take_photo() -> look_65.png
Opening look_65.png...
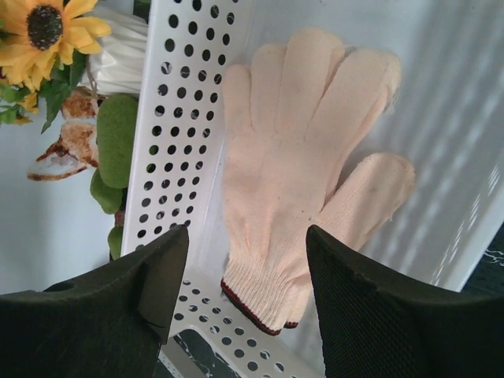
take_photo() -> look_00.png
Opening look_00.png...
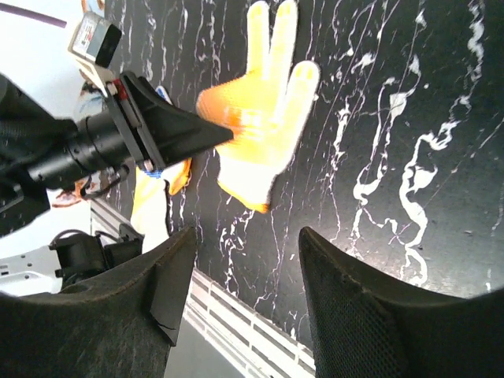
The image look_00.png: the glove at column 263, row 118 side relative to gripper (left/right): right
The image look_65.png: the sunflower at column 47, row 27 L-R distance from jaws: left 0.162 m
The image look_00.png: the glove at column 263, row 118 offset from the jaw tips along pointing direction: 0.196 m
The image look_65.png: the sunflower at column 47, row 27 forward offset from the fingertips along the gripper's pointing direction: 0.176 m
